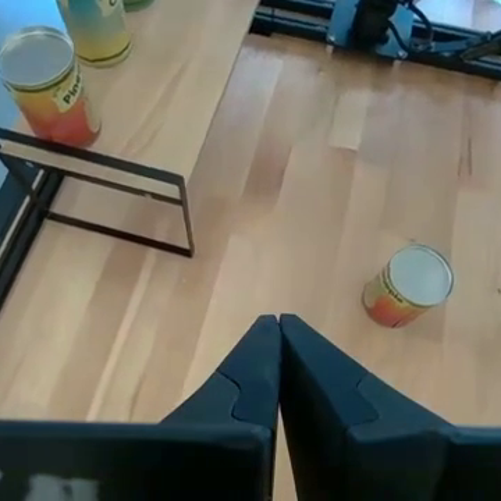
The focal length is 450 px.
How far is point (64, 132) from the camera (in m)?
0.427
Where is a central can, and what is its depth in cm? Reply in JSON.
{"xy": [93, 41], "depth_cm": 47.1}
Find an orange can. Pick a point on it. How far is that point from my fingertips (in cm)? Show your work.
Where the fingertips would meet: at (273, 334), depth ≈ 11.0 cm
Orange can: at (35, 60), depth ≈ 38.0 cm
Ahead = object depth - fingertip depth = 38.0 - 11.0 = 27.0 cm
Right of the fingertips ≈ -17.7 cm
Down from the fingertips ≈ -18.5 cm
Distance = √(ahead² + right² + down²) = √(27.0² + (-17.7)² + (-18.5)²) = 37.2 cm
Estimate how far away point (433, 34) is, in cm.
71.0
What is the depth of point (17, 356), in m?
0.520
